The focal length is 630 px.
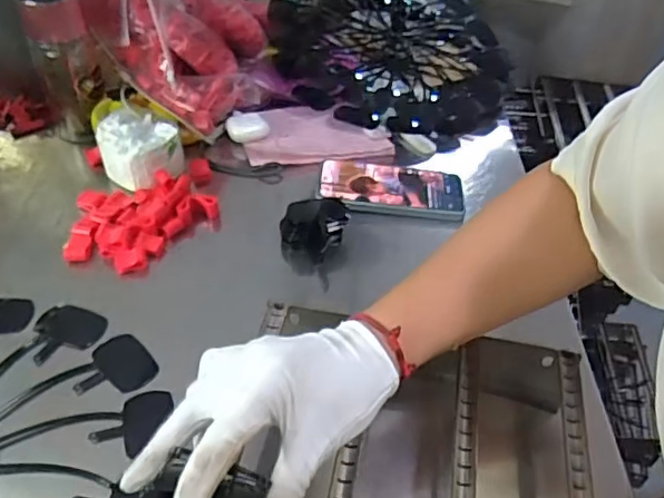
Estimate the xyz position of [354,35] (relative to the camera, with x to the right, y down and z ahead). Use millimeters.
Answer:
(32, -288, 856)

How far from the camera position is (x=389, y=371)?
391 millimetres

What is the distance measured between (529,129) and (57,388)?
1121mm

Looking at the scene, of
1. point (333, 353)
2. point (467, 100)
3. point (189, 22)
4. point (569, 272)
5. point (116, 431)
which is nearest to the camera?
point (333, 353)

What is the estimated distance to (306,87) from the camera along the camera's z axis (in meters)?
0.824

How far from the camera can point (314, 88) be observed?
82.0cm

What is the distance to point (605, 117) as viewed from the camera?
41.0cm

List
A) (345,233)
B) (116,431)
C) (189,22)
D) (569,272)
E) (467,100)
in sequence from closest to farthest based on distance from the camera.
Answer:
(569,272), (116,431), (345,233), (189,22), (467,100)

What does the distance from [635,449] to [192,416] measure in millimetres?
1194

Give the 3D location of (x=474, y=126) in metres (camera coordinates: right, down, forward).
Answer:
(0.187, -0.161, 0.821)

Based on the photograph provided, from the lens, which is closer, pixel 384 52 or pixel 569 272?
pixel 569 272

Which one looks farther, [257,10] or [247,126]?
[257,10]

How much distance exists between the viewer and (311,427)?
36.0cm

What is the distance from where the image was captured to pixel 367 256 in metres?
0.661

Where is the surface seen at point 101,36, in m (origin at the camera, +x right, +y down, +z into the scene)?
(-0.264, -0.245, 0.754)

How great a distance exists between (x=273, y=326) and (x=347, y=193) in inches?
9.12

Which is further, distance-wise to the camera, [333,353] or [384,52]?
[384,52]

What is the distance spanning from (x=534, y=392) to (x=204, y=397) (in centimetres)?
28.0

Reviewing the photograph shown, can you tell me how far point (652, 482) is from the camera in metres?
1.264

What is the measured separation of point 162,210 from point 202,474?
361mm

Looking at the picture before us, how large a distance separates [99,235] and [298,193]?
0.728 feet

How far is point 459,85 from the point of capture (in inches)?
34.54

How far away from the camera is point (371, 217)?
0.666 m
